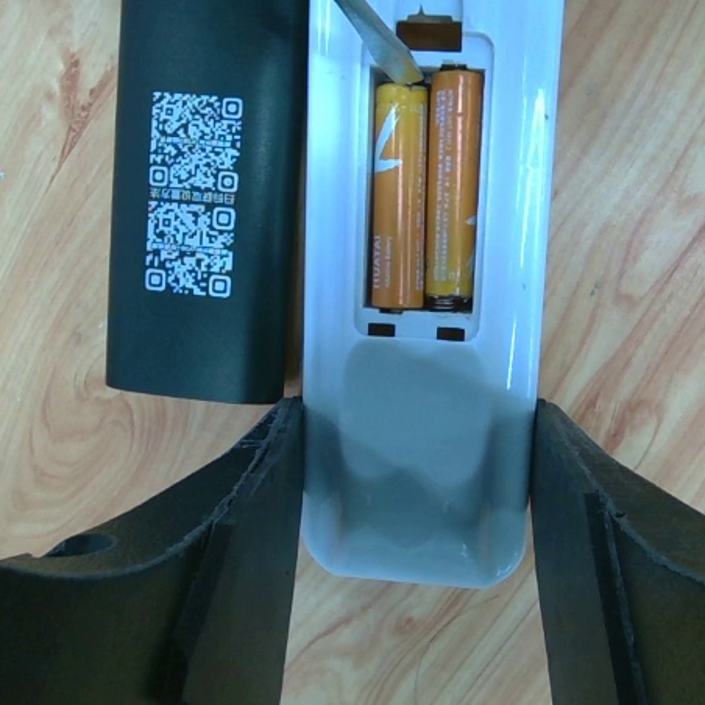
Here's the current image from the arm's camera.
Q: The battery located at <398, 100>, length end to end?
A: around 4.1 cm
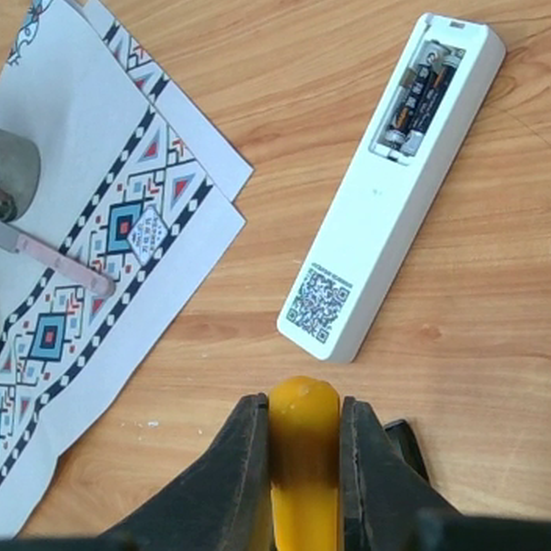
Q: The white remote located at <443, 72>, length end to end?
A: around 14.6 cm
